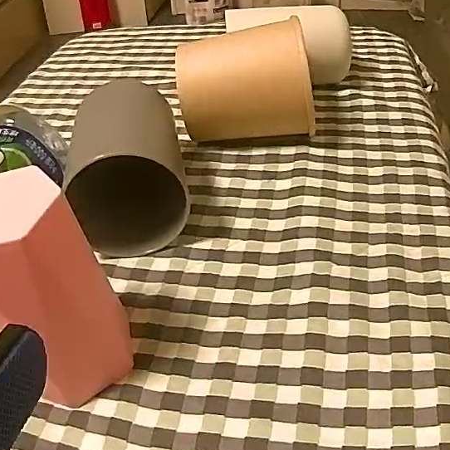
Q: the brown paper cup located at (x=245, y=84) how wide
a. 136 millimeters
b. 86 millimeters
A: b
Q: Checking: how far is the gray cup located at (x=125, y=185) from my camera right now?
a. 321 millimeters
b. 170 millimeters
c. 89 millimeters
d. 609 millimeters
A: a
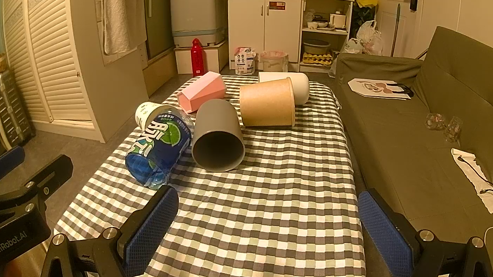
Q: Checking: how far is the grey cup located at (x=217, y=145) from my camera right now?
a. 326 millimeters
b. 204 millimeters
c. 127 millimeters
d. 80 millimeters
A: a
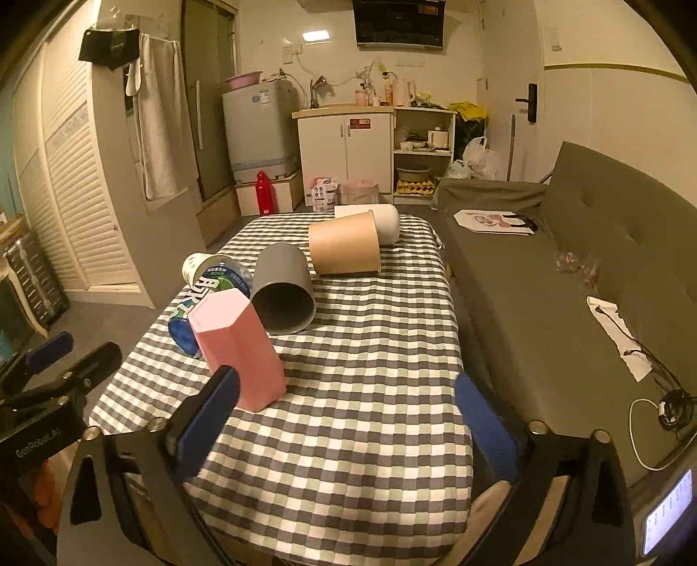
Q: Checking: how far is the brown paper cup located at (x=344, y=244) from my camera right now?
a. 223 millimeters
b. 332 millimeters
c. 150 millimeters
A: b
